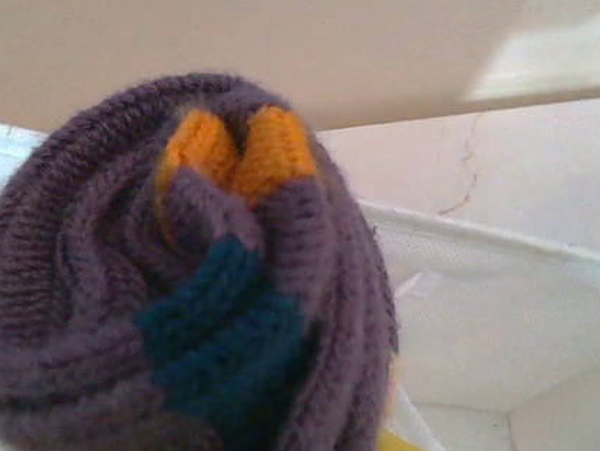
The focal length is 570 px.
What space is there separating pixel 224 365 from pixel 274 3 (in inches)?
8.93

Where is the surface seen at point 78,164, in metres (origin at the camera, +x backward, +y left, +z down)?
(-0.068, 0.028, -0.008)

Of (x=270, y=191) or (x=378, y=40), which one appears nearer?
(x=270, y=191)

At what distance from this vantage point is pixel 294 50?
0.28m

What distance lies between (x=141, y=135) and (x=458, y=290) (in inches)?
5.28

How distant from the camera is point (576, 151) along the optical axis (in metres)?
0.37

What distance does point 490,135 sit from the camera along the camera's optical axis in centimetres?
35.5

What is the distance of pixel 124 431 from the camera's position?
0.164 ft

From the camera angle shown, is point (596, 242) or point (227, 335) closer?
point (227, 335)

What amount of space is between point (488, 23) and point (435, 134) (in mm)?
65

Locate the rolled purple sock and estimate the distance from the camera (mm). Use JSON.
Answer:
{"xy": [175, 329], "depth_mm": 53}

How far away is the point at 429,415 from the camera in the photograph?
0.776 ft

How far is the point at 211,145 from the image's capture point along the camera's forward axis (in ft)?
0.22

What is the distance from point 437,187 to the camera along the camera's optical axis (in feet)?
1.04

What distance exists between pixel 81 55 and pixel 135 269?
20.0cm

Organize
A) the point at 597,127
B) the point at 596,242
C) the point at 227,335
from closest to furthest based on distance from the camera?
the point at 227,335 → the point at 596,242 → the point at 597,127

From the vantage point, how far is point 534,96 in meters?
0.39

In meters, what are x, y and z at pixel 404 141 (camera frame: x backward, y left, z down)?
(-0.329, -0.058, -0.048)
